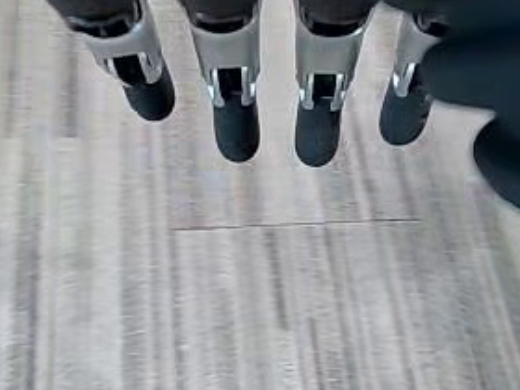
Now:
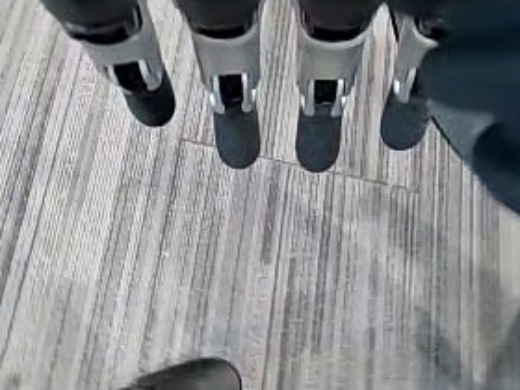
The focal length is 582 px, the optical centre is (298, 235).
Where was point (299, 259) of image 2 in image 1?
[317, 316]
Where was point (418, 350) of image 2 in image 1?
[461, 379]
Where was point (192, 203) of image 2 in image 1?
[198, 289]
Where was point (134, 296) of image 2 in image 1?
out of view
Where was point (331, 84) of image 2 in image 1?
on the gripper
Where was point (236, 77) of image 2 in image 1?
on the gripper
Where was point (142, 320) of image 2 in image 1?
out of view
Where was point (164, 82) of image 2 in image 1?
on the gripper
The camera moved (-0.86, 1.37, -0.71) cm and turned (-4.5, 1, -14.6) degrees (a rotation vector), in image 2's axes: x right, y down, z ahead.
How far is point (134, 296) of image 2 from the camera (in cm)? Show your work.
Match in image 1: out of view, so can't triangulate
Estimated depth ≈ 59.1 cm
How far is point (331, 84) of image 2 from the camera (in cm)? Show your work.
Match in image 1: it moves with the camera, so can't triangulate
Estimated depth ≈ 16.4 cm
